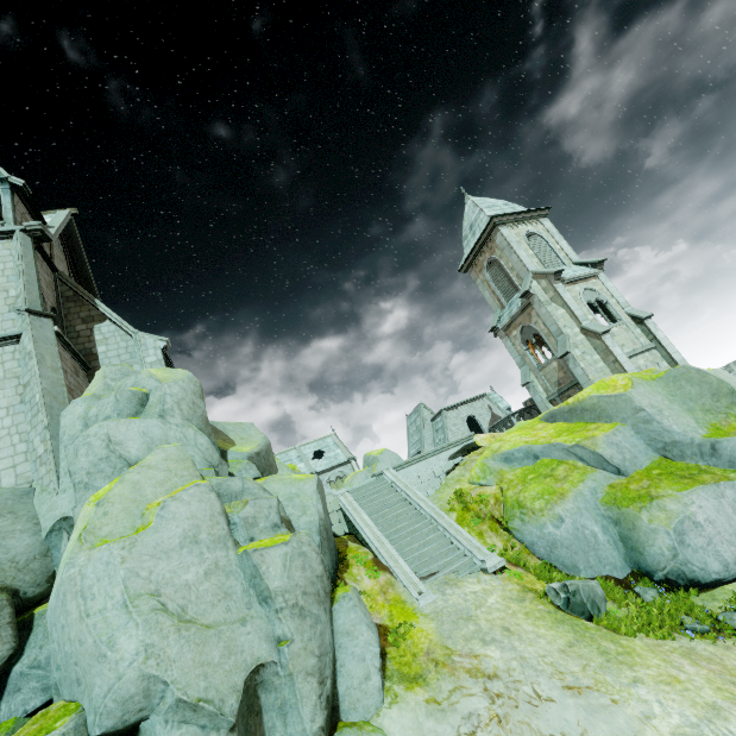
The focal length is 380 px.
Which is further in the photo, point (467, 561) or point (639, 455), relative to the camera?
point (639, 455)

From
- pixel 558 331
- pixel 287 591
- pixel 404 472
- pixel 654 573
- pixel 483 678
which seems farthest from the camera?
pixel 558 331

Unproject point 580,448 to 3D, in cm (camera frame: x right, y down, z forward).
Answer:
(856, 326, 1523)

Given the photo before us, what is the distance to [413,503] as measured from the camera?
16.1 m

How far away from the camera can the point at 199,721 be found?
5.86 metres

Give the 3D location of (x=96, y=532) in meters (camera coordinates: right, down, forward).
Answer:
(-5.12, 3.11, 7.18)

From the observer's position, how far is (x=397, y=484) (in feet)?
56.8

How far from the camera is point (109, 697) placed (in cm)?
570

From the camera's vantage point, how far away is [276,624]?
24.7 ft

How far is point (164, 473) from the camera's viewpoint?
8897 mm

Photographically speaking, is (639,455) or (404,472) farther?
(404,472)

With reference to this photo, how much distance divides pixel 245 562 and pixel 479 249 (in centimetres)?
2771

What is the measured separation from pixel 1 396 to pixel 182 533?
10.3 m

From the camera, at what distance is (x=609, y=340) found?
2256 centimetres

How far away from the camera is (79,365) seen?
52.9 ft

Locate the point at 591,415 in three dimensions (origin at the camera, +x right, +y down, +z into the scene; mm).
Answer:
(10102, 2157, 17131)

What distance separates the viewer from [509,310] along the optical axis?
2792 centimetres

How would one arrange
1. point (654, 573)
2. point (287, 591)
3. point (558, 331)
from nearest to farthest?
1. point (287, 591)
2. point (654, 573)
3. point (558, 331)

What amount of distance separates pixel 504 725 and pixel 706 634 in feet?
21.1

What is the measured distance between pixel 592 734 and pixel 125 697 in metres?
8.25

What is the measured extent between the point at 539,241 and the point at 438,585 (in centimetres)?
2488

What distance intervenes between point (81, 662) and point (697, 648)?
13.4 m

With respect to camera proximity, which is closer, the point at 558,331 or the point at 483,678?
the point at 483,678
